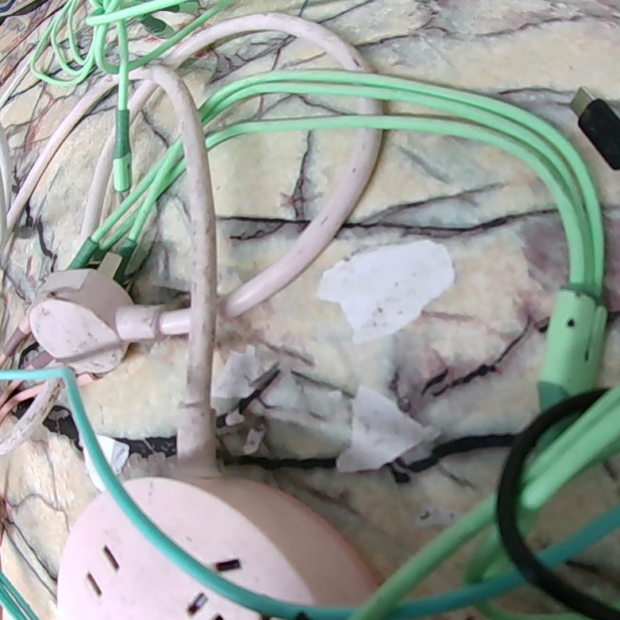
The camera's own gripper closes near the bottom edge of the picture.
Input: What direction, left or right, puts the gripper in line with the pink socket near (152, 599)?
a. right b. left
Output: b
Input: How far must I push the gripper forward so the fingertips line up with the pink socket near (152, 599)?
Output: 10 millimeters.
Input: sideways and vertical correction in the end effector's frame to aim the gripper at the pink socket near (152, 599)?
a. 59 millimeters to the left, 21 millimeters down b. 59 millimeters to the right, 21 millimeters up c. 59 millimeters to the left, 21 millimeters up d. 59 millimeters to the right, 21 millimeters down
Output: a
